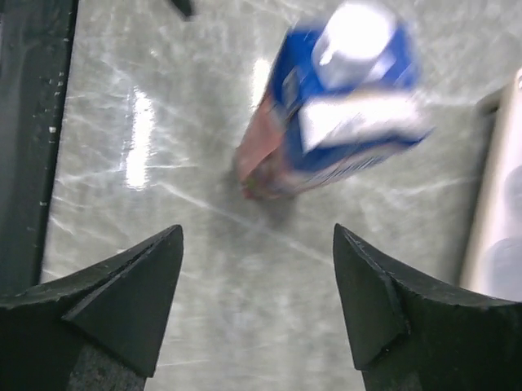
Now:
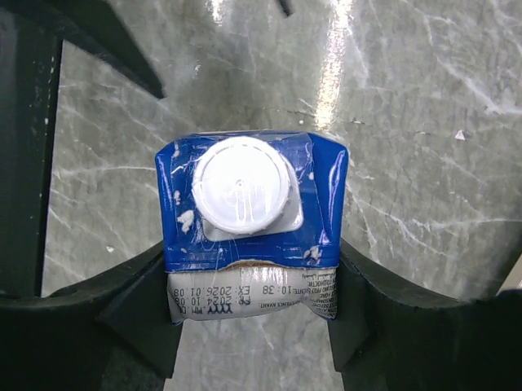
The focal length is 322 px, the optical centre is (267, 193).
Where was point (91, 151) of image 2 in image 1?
[100, 154]
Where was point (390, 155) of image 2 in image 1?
hidden
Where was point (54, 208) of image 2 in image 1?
[57, 216]
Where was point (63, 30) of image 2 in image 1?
moved
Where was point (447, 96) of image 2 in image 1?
hidden
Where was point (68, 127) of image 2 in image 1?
[75, 134]
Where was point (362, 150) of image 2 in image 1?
hidden
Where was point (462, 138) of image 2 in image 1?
hidden
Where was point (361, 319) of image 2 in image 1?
on the gripper
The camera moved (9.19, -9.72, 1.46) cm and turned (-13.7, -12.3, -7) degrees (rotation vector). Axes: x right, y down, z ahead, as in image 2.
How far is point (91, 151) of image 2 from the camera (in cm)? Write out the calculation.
In image 1: (100, 154)
Lens distortion: small
With the camera's turn undone = (100, 154) rotated by (13.7, 12.3, 7) degrees = (183, 63)
Disparity in x = 183 - 91 = 92 px
Pixels from centre = 183 - 267 = -84 px
Depth = (focal length * move right - pixels from centre * move ahead) / disparity = (322 * 9.19 - (-84) * 1.46) / 92 = (2959.18 - (-122.64)) / 92 = 3081.82 / 92 = 33.5 cm
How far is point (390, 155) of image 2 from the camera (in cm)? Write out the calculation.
In image 1: hidden, so can't triangulate
Estimated depth ≈ 32.4 cm
